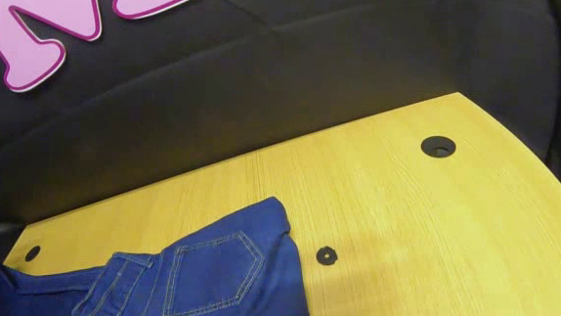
* **the surface at 412,95 farther than the surface at 271,254 by:** 17.8 cm
* **range to the back pocket near 213,275:** 34.9 cm
* **spatial distance the back pocket near 213,275 to the surface at 254,42:** 35.4 cm
